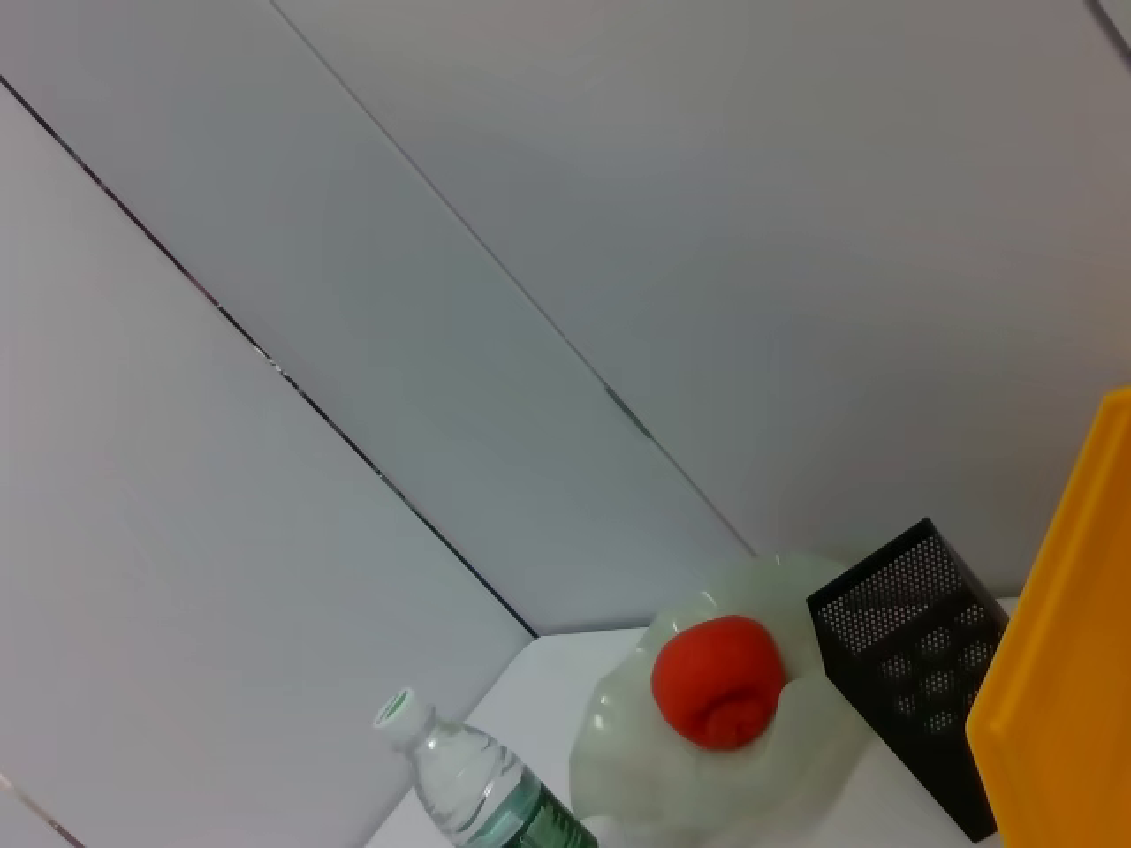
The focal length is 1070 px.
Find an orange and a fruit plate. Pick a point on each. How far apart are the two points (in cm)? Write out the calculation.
Orange: at (716, 675), depth ≈ 66.6 cm
Fruit plate: at (610, 769), depth ≈ 69.1 cm
Offset in the image plane ≈ 9.2 cm
Depth offset = 69.1 - 66.6 = 2.5 cm
Straight-line distance = √(offset in the image plane² + depth offset²) = √(9.2² + 2.5²) = 9.5 cm
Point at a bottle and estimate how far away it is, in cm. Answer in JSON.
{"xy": [469, 785], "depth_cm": 61.6}
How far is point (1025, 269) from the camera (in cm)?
46.0
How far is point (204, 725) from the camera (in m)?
0.949
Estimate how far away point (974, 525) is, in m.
0.593
